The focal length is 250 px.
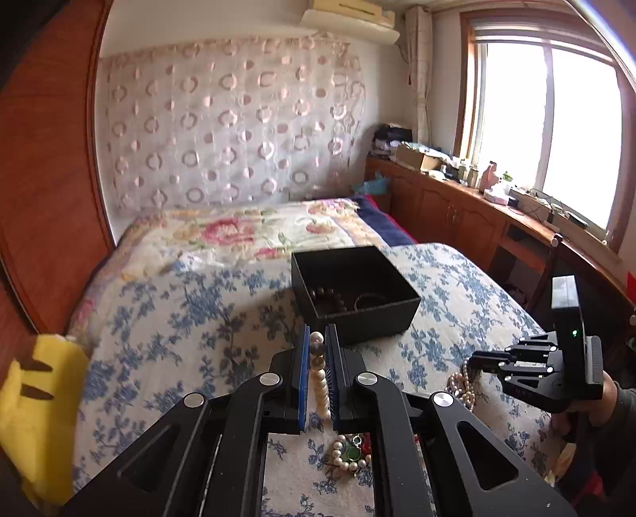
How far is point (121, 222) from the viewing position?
1645 millimetres

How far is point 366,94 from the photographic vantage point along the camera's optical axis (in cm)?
180.0

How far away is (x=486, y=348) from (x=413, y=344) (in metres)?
0.116

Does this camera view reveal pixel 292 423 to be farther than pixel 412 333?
No

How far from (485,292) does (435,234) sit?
1.353 metres

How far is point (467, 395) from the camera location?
20.6 centimetres

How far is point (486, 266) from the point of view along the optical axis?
47.48 inches

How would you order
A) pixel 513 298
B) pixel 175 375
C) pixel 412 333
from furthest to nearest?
pixel 513 298 → pixel 412 333 → pixel 175 375

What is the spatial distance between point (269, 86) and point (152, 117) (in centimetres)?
98.3

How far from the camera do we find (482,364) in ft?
0.733

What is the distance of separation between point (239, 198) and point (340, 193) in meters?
0.948

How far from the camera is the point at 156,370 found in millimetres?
215

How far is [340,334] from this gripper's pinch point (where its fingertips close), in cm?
13.2

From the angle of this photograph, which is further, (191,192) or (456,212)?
(191,192)

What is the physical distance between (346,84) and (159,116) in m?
1.602

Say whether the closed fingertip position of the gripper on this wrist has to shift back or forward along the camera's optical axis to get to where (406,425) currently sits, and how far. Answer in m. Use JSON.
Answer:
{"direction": "back", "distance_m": 0.078}

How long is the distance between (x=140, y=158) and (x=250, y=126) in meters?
0.966

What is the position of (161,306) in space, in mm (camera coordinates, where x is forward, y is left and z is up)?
(299, 225, -51)

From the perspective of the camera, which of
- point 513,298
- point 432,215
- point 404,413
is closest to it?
point 404,413

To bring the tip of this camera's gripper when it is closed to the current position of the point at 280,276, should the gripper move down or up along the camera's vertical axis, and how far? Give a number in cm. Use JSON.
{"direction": "up", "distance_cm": 2.6}

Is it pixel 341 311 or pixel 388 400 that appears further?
pixel 341 311

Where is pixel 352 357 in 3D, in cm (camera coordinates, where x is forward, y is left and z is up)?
(9.1, -1.4, -3.4)

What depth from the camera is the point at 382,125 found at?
1965 mm

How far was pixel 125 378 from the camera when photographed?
0.639 ft

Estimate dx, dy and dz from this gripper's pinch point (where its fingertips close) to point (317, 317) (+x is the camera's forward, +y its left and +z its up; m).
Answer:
(0.102, 0.000, -0.011)

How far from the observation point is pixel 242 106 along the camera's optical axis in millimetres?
1569

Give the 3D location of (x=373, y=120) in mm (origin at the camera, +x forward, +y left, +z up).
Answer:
(1977, -531, 1430)
